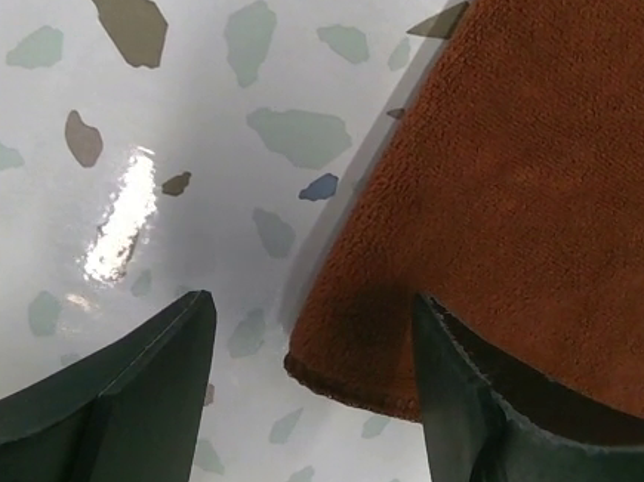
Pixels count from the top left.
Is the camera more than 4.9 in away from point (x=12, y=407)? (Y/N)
N
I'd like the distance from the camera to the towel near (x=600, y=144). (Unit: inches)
5.9 in
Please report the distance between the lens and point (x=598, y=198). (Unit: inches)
6.2 in
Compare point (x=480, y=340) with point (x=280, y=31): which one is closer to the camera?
point (x=480, y=340)
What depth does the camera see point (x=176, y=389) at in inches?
4.5 in
